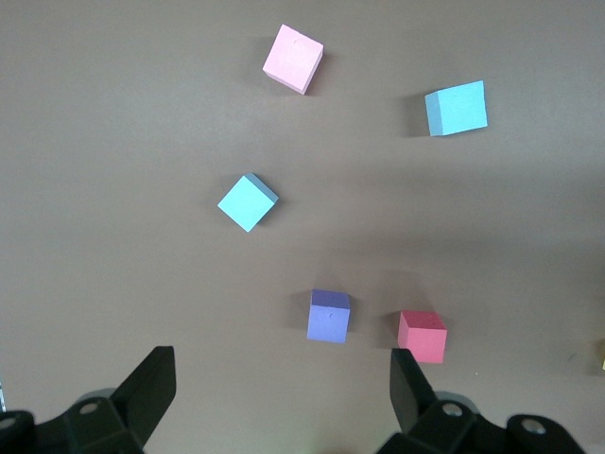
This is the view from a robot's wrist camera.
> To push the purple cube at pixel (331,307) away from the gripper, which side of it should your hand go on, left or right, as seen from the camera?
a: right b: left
b
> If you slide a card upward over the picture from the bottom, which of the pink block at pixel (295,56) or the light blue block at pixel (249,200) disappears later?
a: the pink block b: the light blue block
a
